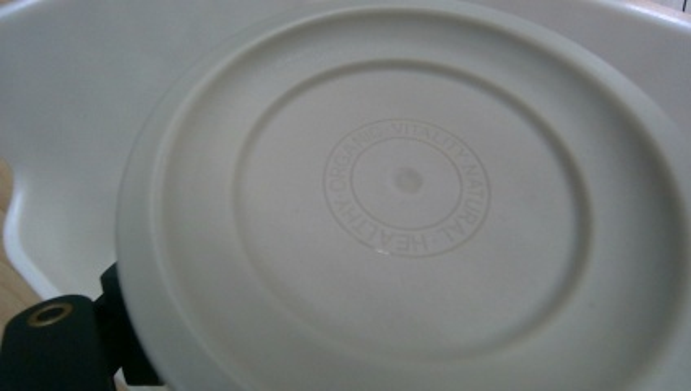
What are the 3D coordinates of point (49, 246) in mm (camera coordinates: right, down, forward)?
(-90, 16, 107)

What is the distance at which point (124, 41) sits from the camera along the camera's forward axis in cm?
11.3

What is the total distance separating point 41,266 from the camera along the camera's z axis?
0.10 metres

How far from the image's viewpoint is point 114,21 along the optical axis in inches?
4.28

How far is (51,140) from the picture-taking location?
0.348 feet

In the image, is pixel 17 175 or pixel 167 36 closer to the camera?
pixel 17 175

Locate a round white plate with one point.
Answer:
(408,202)

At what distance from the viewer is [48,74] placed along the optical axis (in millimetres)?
99

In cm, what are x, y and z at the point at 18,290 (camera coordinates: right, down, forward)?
(-13.0, 3.8, 14.1)

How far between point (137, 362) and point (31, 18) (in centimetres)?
9.3

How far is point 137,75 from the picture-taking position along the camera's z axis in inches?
4.76

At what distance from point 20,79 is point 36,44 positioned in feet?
0.03

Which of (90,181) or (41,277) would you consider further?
(90,181)

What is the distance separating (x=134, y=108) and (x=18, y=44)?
0.04 meters

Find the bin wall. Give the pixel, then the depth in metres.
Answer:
(66,80), 0.104 metres

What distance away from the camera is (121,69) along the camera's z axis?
0.12 m

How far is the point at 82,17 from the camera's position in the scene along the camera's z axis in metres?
0.10
